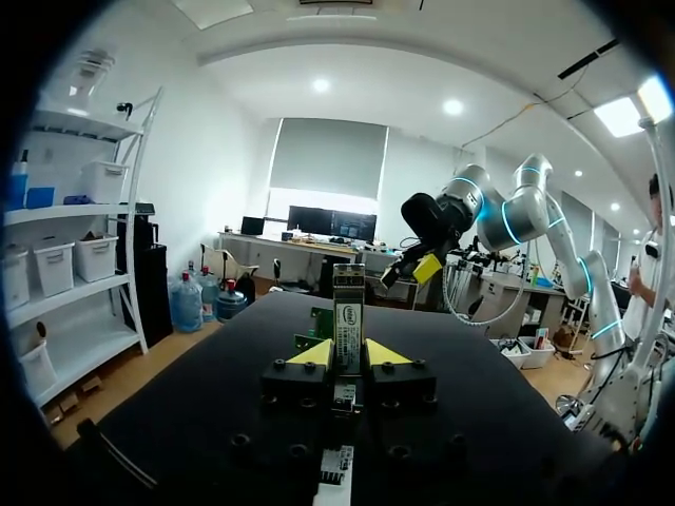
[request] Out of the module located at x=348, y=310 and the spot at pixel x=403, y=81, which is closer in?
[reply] the module located at x=348, y=310
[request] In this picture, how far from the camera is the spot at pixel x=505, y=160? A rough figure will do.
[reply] 8 ft
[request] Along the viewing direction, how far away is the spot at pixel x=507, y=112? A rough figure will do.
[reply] 5 ft
